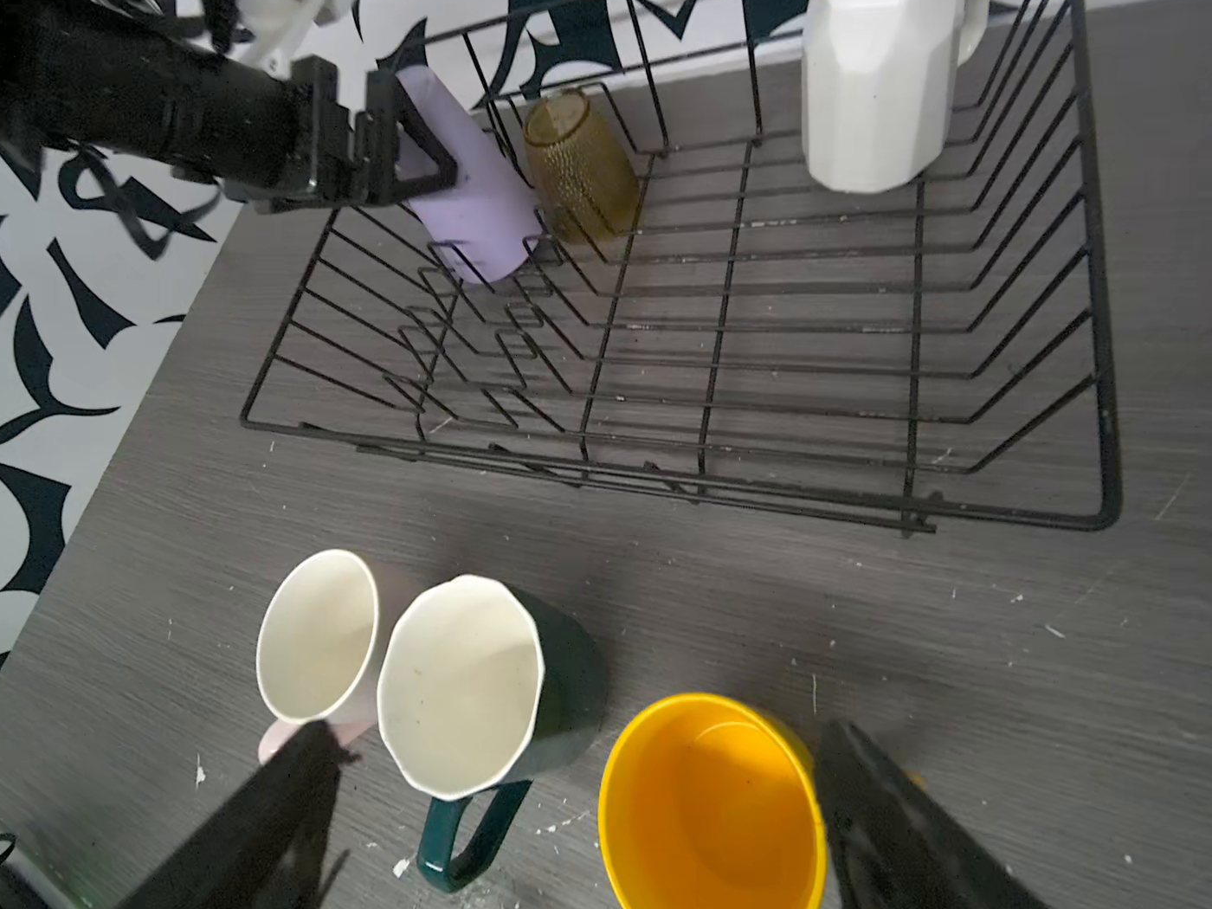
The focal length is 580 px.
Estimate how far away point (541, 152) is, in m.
0.394
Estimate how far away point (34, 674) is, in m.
0.547
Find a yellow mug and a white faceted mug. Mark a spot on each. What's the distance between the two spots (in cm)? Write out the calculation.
Yellow mug: pixel (713, 808), depth ≈ 28.6 cm
White faceted mug: pixel (879, 63), depth ≈ 29.7 cm
Difference in the image plane ≈ 36.1 cm
Depth difference = 29.7 − 28.6 = 1.1 cm
Distance = √(difference in the image plane² + depth difference²) = √(36.1² + 1.1²) = 36.1 cm
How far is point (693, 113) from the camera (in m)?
0.494
